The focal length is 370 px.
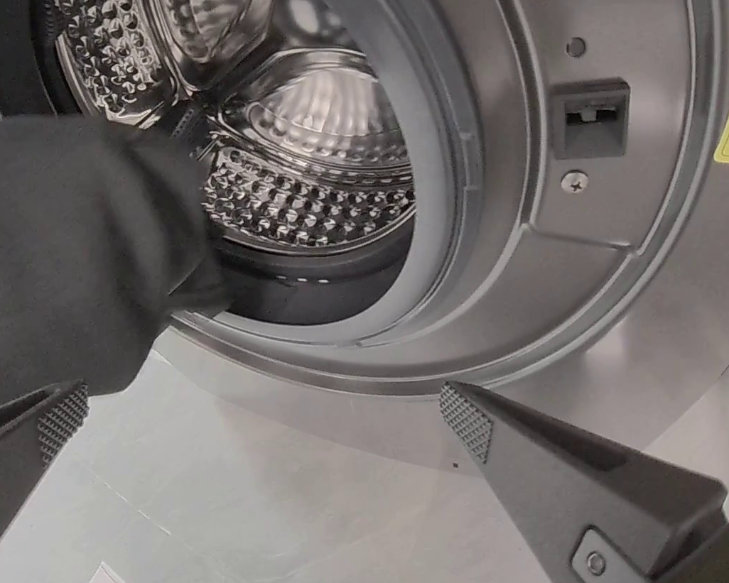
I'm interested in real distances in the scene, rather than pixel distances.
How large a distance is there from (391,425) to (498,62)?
0.337 m

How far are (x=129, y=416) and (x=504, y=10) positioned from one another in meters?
0.809

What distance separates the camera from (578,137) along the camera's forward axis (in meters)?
0.099

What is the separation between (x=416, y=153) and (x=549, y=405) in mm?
194

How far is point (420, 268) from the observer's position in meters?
0.163

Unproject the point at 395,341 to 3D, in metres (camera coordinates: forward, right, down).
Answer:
(0.232, 0.019, 0.030)

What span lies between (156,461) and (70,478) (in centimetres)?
21.7

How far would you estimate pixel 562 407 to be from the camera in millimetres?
231

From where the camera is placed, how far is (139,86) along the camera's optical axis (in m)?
0.385

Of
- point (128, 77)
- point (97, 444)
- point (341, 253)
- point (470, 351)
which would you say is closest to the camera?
point (470, 351)

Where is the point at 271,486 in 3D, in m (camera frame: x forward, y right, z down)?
(0.518, -0.118, 0.291)

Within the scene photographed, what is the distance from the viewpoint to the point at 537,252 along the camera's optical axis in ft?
0.461

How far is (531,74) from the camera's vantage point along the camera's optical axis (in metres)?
0.089

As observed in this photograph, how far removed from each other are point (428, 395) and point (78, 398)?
227 millimetres

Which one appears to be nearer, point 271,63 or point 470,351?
point 470,351

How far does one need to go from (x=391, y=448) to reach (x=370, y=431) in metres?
0.060

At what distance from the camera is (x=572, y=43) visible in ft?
0.254

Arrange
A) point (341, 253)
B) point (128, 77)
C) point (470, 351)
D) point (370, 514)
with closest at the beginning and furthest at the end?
point (470, 351) < point (341, 253) < point (128, 77) < point (370, 514)

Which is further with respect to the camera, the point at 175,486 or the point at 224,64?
the point at 175,486

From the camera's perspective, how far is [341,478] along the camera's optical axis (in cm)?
50.9

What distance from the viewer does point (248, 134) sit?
499 millimetres

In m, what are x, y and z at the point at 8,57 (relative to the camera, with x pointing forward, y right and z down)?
(0.134, -0.230, -0.147)
